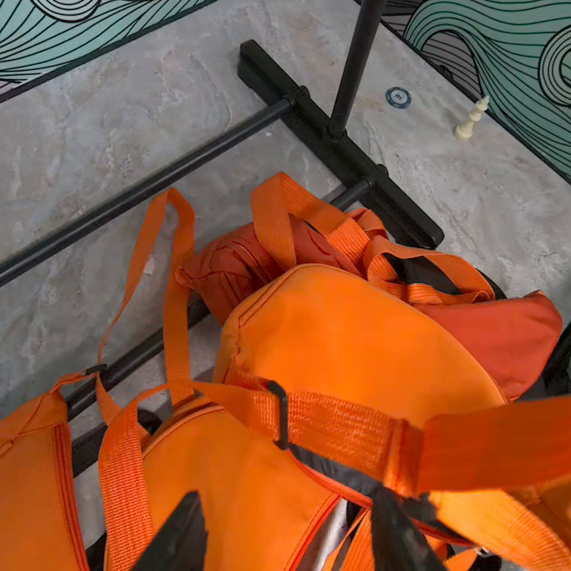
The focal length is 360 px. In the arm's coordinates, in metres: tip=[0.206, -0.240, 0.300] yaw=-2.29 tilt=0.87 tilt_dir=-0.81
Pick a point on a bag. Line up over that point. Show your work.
Bag: at (234, 504)
Going straight down, the gripper lands at: (259, 474)
Error right in the picture ≈ -0.019 m
Error up in the picture ≈ -0.021 m
Picture right, in the arm's axes = (cos(yaw), sin(yaw)) = (cos(-2.29), sin(-2.29)) = (-0.659, -0.752)
Picture up, in the arm's axes = (-sin(yaw), cos(yaw)) = (0.752, -0.659)
Move = error right × picture right + error up × picture up = -0.019 × (-0.659, -0.752) + (-0.021) × (0.752, -0.659) = (-0.003, 0.028) m
Target = tip + move = (0.206, -0.240) + (-0.003, 0.028) = (0.203, -0.212) m
Distance to move = √((-0.003)² + 0.028²) = 0.028 m
Lined up before moving (within 0.02 m)? 0.028 ≥ 0.02, so no
